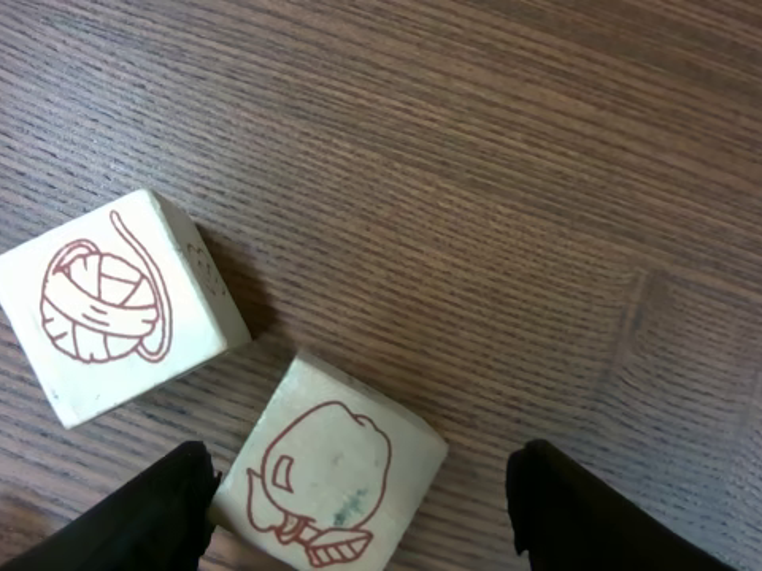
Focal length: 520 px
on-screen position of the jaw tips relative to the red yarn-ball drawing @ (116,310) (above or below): below
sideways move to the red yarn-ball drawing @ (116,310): left by 4.0 cm
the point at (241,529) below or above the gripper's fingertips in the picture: below
